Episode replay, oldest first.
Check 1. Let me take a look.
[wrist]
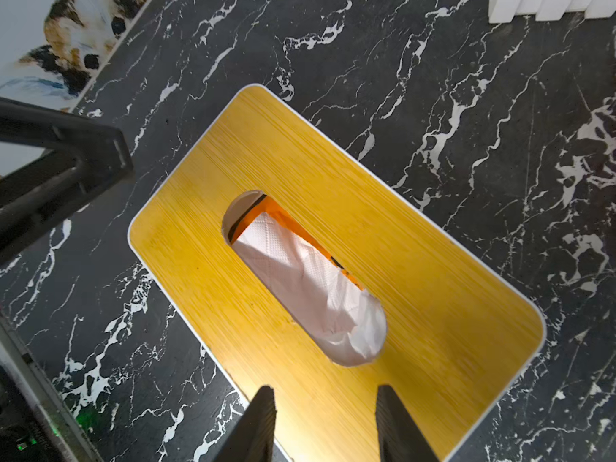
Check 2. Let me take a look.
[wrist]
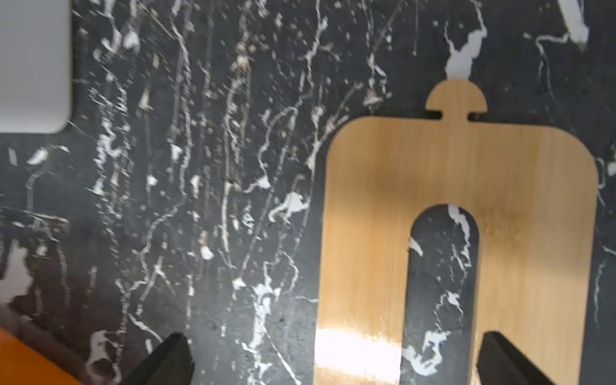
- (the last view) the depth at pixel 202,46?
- Roughly 180 millimetres
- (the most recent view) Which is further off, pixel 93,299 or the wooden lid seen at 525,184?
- Pixel 93,299
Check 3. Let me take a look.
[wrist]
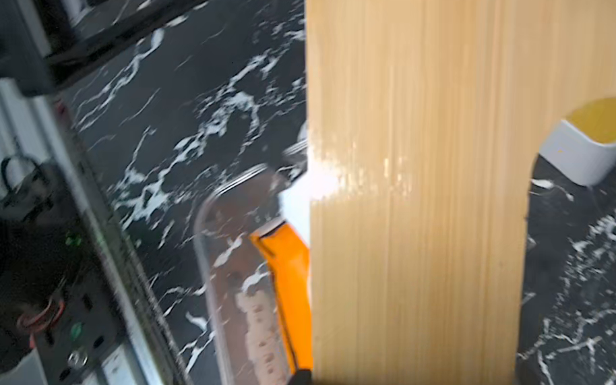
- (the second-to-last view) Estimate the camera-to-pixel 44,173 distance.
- Roughly 222 millimetres
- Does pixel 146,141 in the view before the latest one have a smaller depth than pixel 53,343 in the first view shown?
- Yes
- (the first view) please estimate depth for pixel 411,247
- Roughly 139 millimetres
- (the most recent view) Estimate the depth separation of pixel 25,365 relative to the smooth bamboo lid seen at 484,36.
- Roughly 396 millimetres
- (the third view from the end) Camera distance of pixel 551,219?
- Roughly 206 millimetres
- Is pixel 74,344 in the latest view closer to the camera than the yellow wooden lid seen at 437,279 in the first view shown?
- No
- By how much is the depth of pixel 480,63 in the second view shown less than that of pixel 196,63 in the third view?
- 339 millimetres
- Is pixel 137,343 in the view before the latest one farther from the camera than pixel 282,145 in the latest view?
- No
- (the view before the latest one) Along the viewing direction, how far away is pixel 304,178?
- Roughly 171 millimetres
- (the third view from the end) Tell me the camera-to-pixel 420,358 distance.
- Roughly 128 millimetres
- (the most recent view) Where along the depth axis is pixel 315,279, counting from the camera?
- Roughly 89 millimetres
